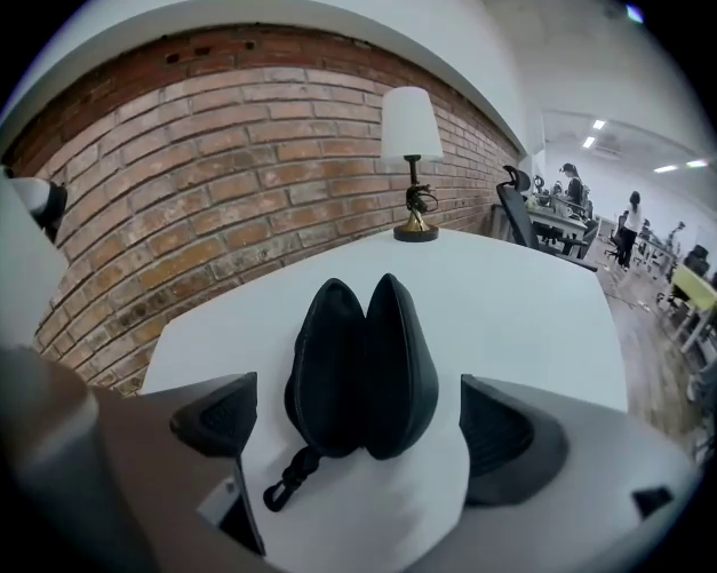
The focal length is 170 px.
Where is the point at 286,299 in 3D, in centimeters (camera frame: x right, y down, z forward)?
(-12.1, 2.1, 27.6)

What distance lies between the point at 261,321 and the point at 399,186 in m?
0.63

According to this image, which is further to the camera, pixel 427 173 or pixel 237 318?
pixel 427 173

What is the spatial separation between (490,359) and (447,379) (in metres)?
0.05

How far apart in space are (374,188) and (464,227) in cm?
78.8

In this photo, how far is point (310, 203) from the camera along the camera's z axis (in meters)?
0.43

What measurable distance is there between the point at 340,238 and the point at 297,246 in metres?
0.14

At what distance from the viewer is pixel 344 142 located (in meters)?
0.42

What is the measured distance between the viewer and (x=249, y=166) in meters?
0.32

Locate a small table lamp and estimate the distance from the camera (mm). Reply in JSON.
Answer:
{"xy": [409, 157], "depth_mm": 339}

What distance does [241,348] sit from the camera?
0.19m

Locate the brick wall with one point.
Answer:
(218, 145)

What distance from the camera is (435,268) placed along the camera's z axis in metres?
0.30

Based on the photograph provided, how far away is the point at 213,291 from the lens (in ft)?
1.17

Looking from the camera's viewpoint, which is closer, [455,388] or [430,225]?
[455,388]

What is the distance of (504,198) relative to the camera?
747mm

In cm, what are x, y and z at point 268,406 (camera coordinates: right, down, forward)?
(-8.0, 10.7, 12.4)

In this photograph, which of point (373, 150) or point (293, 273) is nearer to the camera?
point (293, 273)

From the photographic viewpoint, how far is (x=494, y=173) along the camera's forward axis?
108.3cm
